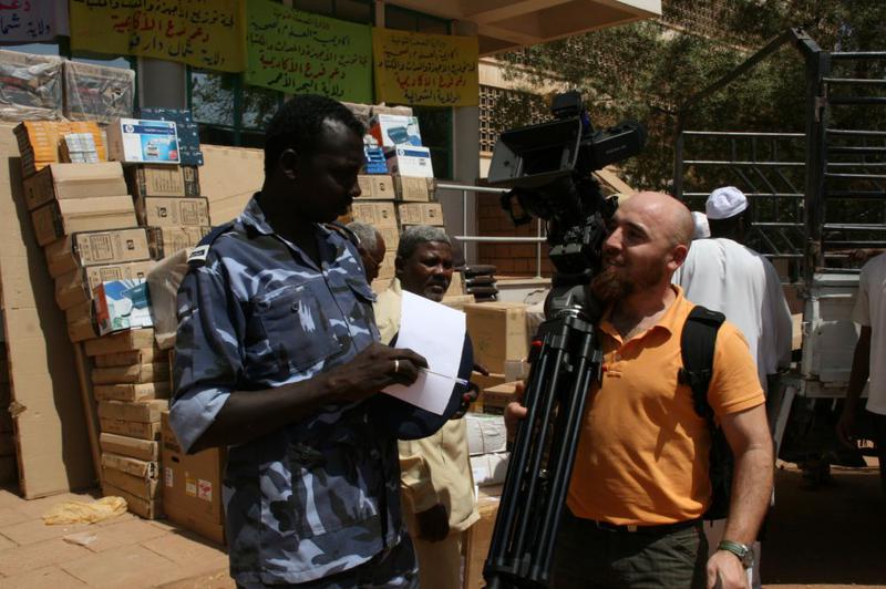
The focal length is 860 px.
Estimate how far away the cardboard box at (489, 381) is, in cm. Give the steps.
Opposite edges: (472, 379), (506, 382)
Physical size ≈ 24.5 cm
Size in pixels = √((506 - 472)² + (382 - 379)²) = 34 px
Depth = focal length × physical size / size in pixels = 860 × 24.5 / 34 = 619.7 cm
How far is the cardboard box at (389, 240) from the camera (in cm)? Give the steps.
Opposite edges: (383, 226), (395, 251)
Physical size ≈ 22.3 cm
Size in pixels = √((395 - 383)² + (251 - 226)²) = 28 px
Depth = focal length × physical size / size in pixels = 860 × 22.3 / 28 = 684.9 cm
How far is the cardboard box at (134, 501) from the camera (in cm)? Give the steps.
Opposite edges: (101, 493), (160, 511)
Physical size ≈ 37.7 cm
Size in pixels = √((160 - 101)² + (511 - 493)²) = 62 px
Depth = focal length × physical size / size in pixels = 860 × 37.7 / 62 = 522.9 cm
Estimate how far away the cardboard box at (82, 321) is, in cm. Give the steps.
Opposite edges: (79, 304), (86, 340)
Physical size ≈ 23.5 cm
Size in pixels = √((86 - 79)² + (340 - 304)²) = 37 px
Depth = focal length × physical size / size in pixels = 860 × 23.5 / 37 = 546.2 cm
